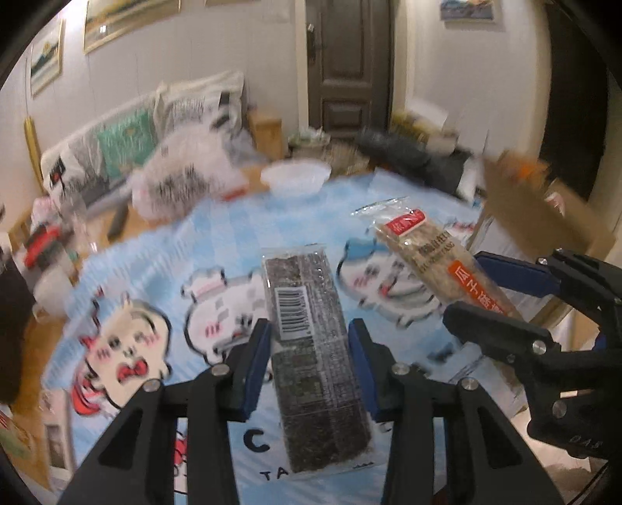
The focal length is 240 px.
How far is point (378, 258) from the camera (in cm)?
31.6
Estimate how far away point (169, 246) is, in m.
0.309
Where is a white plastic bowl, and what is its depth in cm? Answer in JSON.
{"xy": [292, 178], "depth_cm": 48.7}
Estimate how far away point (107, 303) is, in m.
0.248
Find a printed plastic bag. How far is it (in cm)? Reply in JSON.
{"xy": [189, 167], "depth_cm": 34.7}
